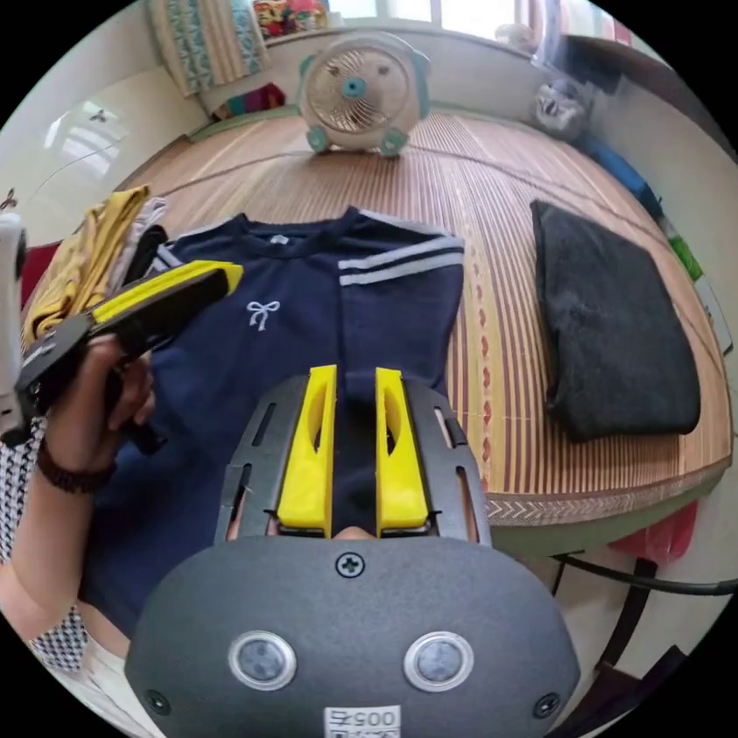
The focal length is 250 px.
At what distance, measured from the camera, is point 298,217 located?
368mm

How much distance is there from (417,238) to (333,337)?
18.6cm

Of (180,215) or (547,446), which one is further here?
(180,215)

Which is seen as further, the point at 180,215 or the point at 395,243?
the point at 180,215

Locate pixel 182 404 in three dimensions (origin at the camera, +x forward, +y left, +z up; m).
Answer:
(0.247, 0.230, -0.042)

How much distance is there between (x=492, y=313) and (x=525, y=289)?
0.252ft

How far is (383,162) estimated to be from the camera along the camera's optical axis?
0.46 meters

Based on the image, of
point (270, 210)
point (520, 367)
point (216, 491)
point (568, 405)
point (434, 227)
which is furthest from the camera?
point (270, 210)

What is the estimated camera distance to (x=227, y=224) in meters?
0.35

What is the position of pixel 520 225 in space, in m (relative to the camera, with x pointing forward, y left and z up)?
(0.347, -0.271, 0.257)

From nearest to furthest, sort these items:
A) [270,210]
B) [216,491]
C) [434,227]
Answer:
[216,491], [434,227], [270,210]

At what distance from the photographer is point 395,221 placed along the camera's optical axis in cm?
32.0

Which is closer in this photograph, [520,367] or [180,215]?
[520,367]

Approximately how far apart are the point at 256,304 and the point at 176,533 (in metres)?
0.31

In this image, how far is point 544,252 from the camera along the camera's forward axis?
262 mm

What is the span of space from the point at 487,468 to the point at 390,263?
263mm

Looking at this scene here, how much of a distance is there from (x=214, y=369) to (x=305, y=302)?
0.14 meters

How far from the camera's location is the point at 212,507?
21.0cm

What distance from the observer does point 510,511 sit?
7.89 inches

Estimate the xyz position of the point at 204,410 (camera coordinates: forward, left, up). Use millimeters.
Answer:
(250, 197, -48)

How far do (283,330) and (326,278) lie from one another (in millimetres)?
91

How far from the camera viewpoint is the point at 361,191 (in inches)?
15.70

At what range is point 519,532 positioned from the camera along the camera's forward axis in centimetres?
20.1
